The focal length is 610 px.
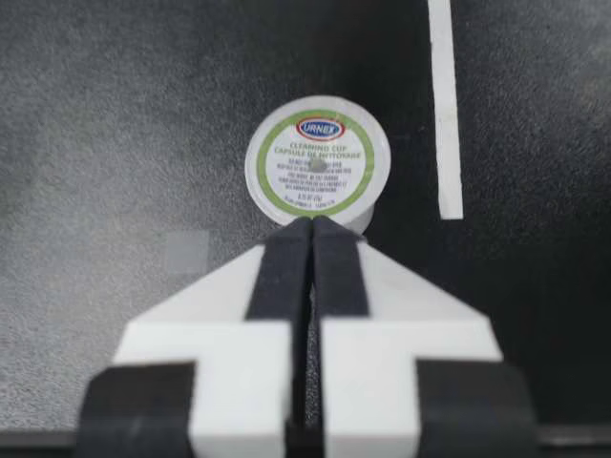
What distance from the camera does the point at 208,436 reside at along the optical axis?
0.06 meters

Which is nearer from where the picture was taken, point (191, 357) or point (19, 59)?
point (191, 357)

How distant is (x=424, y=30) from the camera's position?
0.26 metres

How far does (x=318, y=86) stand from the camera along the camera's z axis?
259mm

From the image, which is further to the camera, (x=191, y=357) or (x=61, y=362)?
(x=61, y=362)

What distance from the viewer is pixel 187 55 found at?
0.901ft

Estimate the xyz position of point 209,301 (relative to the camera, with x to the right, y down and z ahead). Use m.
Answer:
(-0.012, 0.008, 0.079)

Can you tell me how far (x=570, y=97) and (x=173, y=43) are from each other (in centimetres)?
17.3

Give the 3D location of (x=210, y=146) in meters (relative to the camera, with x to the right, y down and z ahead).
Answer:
(-0.039, -0.039, 0.259)

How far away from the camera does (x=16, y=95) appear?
0.922 ft

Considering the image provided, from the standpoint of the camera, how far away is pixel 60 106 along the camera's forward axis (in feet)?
0.90

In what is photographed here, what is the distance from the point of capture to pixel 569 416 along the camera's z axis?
20.8 cm

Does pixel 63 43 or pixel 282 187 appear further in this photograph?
pixel 63 43

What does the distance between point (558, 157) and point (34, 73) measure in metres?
0.23

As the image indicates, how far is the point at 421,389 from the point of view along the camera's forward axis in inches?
2.41

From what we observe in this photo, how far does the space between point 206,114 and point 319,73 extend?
0.169 ft

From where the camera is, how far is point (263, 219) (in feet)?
0.81

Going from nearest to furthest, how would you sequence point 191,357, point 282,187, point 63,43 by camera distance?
point 191,357
point 282,187
point 63,43

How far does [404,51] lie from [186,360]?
222 mm

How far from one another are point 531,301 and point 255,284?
6.49 inches

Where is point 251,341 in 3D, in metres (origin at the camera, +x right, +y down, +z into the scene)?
(-0.006, 0.012, 0.069)

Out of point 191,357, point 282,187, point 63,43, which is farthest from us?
point 63,43
